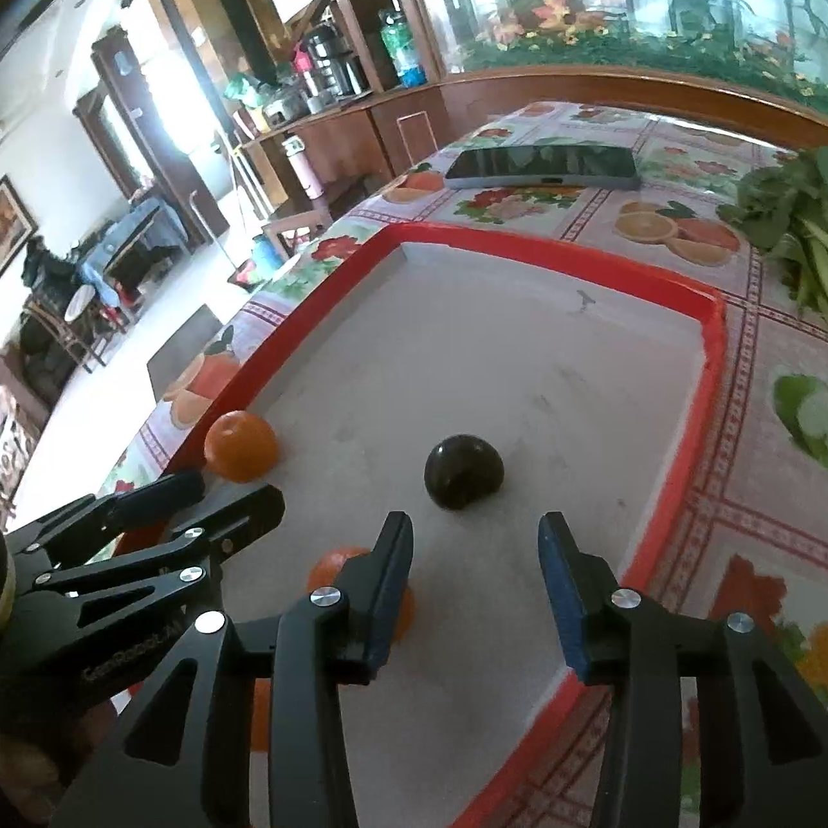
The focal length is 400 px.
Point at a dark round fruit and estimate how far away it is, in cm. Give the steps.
Location: (464, 471)
Edges: (425, 488), (497, 452)
Apparent size = √((497 − 425)² + (488 − 452)²) = 80 px
True size ≈ 2.9 cm
Depth = focal length × true size / apparent size = 400 × 2.9 / 80 = 14.5 cm
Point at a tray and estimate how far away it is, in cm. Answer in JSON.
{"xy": [709, 378], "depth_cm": 12.3}
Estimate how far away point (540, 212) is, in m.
0.25
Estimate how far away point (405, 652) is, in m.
0.12
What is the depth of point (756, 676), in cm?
5.0
